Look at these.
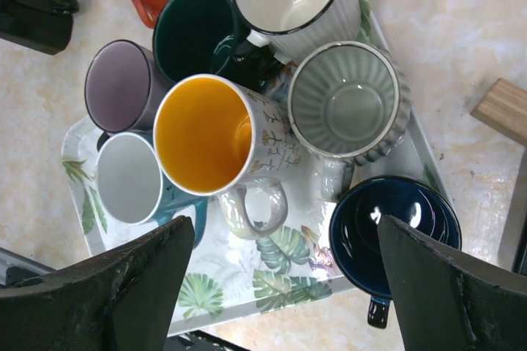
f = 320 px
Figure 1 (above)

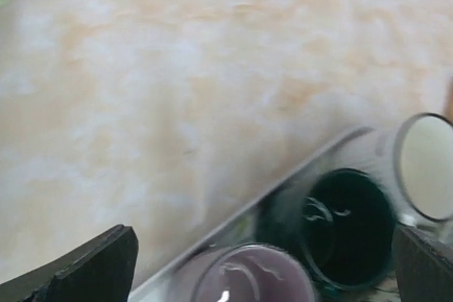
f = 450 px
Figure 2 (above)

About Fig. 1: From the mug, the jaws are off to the left as seen in the photo.
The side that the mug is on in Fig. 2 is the right.
